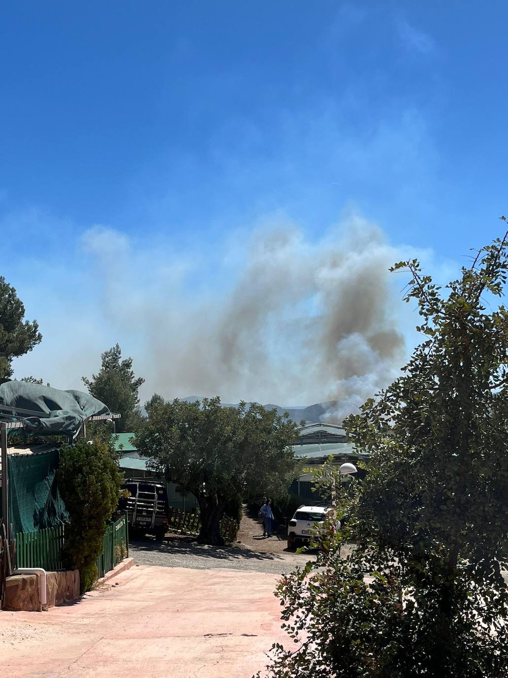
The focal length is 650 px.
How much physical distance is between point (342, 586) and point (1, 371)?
31199 mm

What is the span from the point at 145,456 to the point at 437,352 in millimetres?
19193

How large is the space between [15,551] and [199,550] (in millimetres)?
11748

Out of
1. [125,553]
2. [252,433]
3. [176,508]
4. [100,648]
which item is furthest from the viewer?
[176,508]

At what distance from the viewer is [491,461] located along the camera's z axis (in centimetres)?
380

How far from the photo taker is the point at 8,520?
333 inches

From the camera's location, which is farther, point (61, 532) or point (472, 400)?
point (61, 532)

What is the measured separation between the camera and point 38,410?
1138cm

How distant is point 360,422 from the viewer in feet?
14.1

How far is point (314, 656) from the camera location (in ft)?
13.5

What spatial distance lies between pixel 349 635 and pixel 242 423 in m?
17.5

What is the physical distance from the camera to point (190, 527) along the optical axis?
23.6 metres

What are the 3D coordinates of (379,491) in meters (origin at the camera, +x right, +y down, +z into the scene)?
(0.79, 0.96, 4.11)

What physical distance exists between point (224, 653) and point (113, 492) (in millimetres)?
4707

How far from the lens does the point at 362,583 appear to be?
4.03 metres

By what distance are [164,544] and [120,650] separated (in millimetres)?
14077

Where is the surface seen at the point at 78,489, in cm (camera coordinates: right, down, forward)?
(-265, 226, 978)

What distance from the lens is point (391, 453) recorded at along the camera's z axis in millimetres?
4227

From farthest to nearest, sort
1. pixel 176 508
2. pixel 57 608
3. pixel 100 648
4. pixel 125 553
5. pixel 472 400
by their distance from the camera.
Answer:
pixel 176 508 > pixel 125 553 > pixel 57 608 > pixel 100 648 > pixel 472 400

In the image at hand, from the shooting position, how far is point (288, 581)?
4203 mm

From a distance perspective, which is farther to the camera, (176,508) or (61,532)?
(176,508)

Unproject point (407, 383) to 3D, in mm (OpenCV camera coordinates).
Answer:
(987, 286, 4168)
